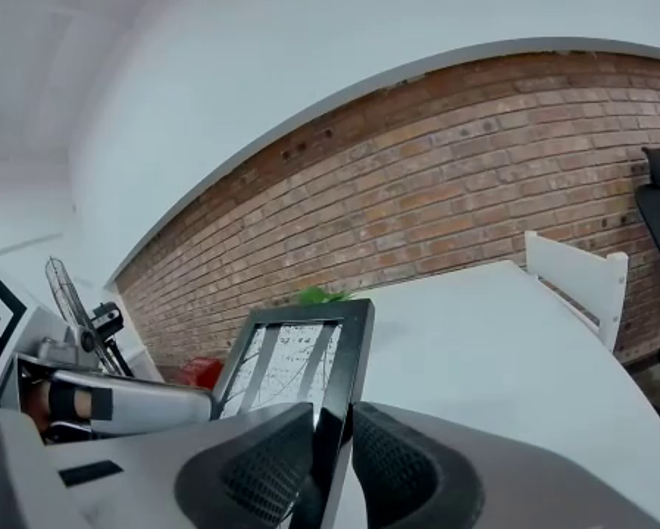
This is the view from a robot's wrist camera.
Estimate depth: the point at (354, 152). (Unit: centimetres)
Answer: Roughly 80.0cm from the viewpoint.
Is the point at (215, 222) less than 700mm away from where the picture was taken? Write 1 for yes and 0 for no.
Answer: 0
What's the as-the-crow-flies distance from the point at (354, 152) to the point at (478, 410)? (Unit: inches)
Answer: Approximately 33.3in.
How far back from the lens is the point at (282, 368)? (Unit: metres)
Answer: Looks like 0.129m.
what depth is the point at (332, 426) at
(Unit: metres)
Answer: Maybe 0.097m.
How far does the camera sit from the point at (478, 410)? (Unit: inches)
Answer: Estimated at 8.0in.
